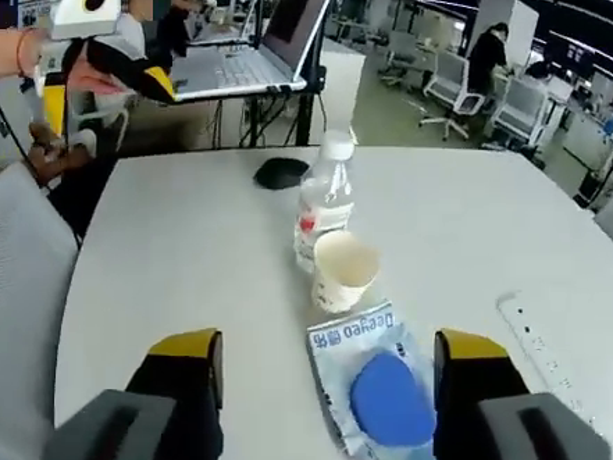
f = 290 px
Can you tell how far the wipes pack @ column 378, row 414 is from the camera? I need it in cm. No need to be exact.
23
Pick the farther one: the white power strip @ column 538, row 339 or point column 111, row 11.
white power strip @ column 538, row 339
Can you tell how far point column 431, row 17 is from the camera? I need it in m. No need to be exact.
3.73
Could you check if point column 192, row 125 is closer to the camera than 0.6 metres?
no
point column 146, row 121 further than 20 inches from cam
yes
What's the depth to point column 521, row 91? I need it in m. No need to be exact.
1.95
